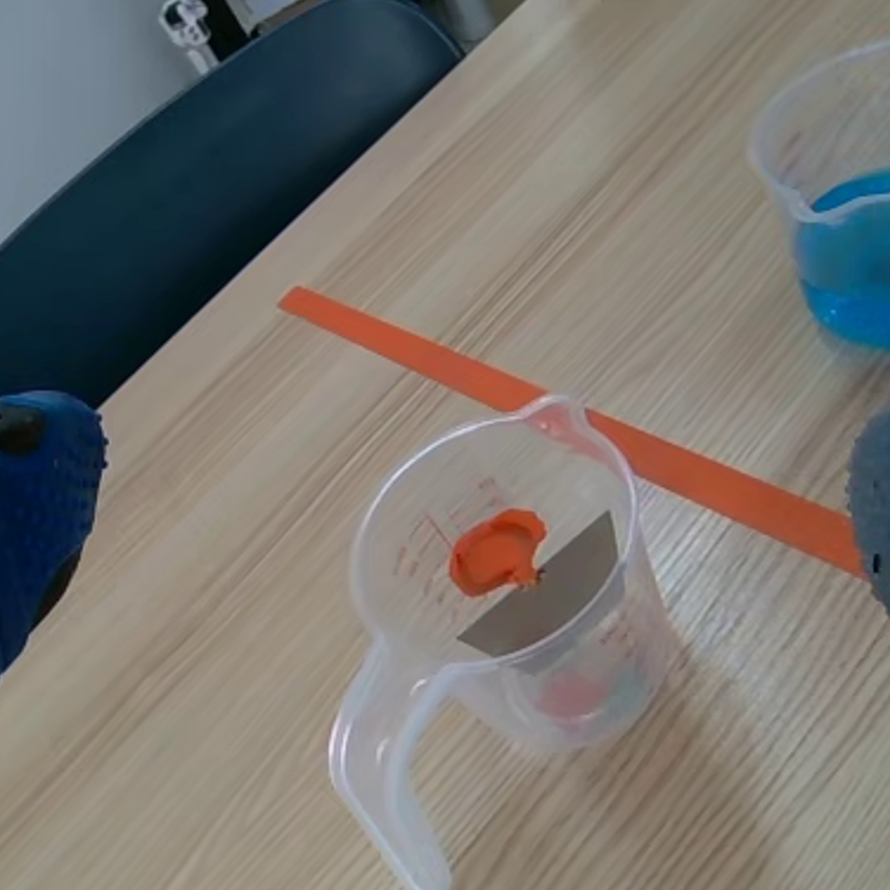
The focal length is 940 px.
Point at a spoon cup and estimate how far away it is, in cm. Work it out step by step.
Position in the image: (571, 656)
Endpoints: (332, 778), (633, 476)
Span in the image = √((633 - 332)² + (778 - 476)²) = 426 px
Actual span ≈ 12.3 cm
Distance = focal length × actual span / span in the image = 940 × 12.3 / 426 = 27.1 cm
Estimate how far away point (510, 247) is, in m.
0.51
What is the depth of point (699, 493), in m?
0.36
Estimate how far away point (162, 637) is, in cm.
43.9
